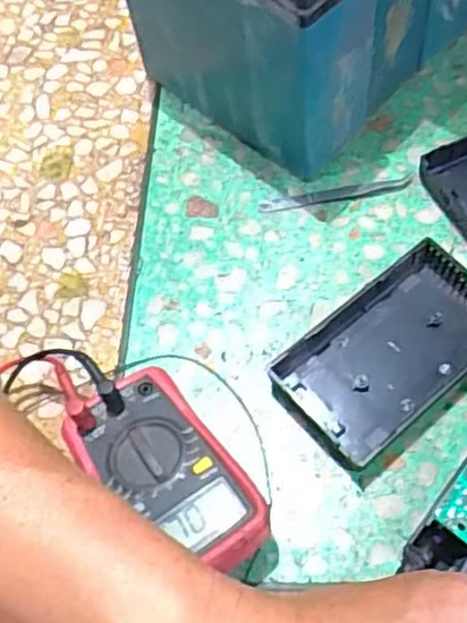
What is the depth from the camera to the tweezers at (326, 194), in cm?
54.7
